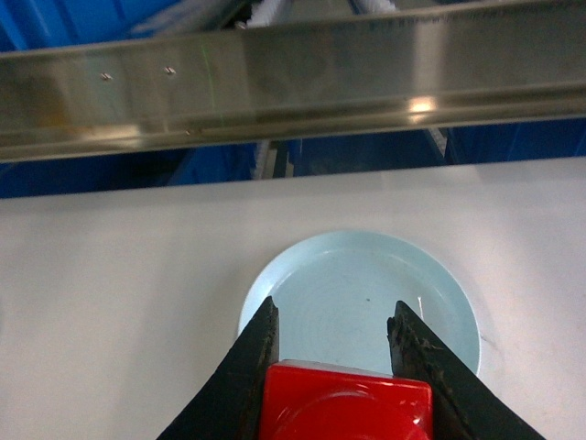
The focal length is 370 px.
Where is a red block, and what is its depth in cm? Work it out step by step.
Position in the image: (347, 403)
Edge pixels: (264, 402), (432, 402)
Size in pixels = 432 - 264 = 168 px
Physical size ≈ 3.2 cm
Depth = focal length · physical size / size in pixels = 370 · 3.2 / 168 = 7.0 cm
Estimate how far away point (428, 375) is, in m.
0.073
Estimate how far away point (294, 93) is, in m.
0.319
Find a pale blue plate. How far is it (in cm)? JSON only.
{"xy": [357, 303], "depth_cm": 31.4}
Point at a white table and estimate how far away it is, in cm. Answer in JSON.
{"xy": [111, 276], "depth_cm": 36.5}
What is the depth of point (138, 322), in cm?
32.9
